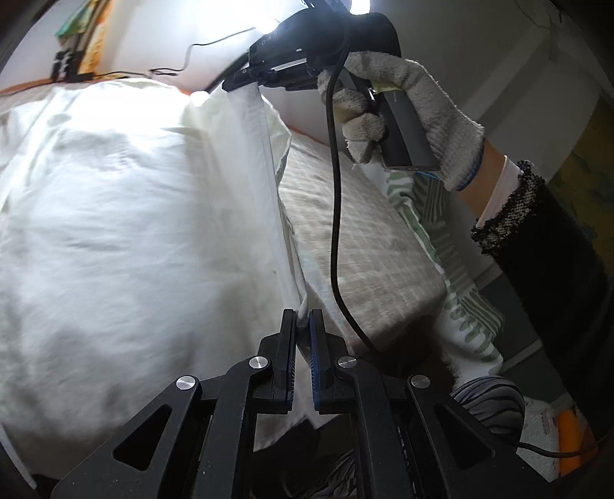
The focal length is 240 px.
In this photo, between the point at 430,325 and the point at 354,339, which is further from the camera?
the point at 430,325

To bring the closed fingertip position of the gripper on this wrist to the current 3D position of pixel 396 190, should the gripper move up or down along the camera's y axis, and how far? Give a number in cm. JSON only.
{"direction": "up", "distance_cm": 23.0}

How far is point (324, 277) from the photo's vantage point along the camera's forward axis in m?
0.23

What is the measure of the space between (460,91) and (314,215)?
0.97 metres

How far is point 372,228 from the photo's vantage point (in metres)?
0.41

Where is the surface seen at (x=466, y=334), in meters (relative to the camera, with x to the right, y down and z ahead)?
(0.464, 0.227, 0.511)

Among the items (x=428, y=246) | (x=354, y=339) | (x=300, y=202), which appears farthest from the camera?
(x=428, y=246)

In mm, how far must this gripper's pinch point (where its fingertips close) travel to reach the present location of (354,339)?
92

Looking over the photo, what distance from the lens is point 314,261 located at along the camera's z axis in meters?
0.23

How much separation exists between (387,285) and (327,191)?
0.19 m

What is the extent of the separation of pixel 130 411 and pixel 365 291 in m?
0.25

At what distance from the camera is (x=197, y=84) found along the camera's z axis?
15.09 inches

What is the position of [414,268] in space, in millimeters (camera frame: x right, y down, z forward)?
(222, 28, 427)

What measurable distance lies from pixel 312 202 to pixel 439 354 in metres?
0.61

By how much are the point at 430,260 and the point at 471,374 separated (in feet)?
1.18

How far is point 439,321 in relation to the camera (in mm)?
570

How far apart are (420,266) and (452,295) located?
0.20 metres

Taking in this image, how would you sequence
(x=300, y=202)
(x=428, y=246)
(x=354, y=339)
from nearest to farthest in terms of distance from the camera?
(x=354, y=339) → (x=300, y=202) → (x=428, y=246)

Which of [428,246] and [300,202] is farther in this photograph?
[428,246]

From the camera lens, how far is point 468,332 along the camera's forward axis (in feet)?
1.68

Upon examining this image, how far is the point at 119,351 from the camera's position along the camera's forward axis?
0.295 ft

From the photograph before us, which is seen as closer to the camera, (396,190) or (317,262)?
(317,262)

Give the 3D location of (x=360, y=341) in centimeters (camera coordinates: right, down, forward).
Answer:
(5.3, 8.0, 20.0)

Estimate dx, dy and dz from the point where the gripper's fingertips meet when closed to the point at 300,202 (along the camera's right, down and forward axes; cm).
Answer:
(-0.3, -10.2, 17.2)

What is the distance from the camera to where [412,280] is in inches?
14.87

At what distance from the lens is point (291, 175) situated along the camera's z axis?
1.145ft
